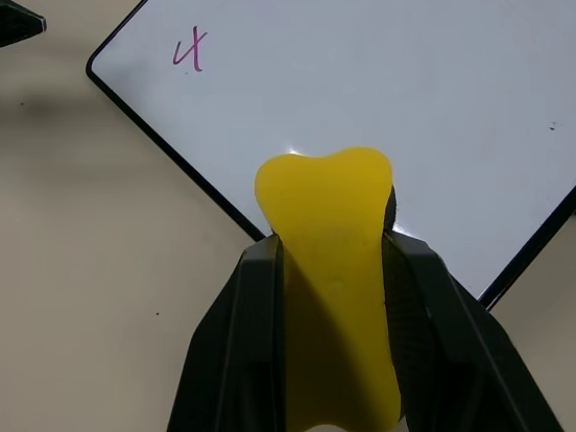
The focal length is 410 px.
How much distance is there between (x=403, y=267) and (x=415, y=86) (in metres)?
0.133

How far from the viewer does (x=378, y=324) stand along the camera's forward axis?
0.089m

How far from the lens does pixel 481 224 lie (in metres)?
0.155

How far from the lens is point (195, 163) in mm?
217

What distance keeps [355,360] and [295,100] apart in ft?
0.487

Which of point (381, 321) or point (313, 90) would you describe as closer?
point (381, 321)

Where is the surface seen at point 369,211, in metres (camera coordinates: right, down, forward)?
(0.019, -0.001, 0.096)

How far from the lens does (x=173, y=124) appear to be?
231 millimetres

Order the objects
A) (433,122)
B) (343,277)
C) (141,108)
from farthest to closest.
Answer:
(141,108) > (433,122) > (343,277)

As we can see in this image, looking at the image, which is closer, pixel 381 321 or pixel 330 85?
pixel 381 321

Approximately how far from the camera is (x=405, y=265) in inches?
3.02

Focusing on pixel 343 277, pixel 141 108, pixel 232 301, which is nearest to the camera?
pixel 232 301

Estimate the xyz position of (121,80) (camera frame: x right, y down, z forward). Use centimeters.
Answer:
(-10.6, -8.6, 26.0)

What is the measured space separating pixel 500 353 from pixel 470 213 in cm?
10.6

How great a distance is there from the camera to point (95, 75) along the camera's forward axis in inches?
10.69

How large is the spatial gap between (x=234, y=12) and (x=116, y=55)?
0.288 ft

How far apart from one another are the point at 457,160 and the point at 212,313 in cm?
13.4

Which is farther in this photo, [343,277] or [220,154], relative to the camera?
[220,154]

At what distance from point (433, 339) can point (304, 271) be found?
0.036 meters

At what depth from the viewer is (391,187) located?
0.323ft

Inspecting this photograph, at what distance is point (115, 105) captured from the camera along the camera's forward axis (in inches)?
10.02

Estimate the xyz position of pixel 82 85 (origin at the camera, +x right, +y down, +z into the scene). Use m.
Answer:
(-0.137, -0.087, 0.273)

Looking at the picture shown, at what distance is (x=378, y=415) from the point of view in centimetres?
8.8
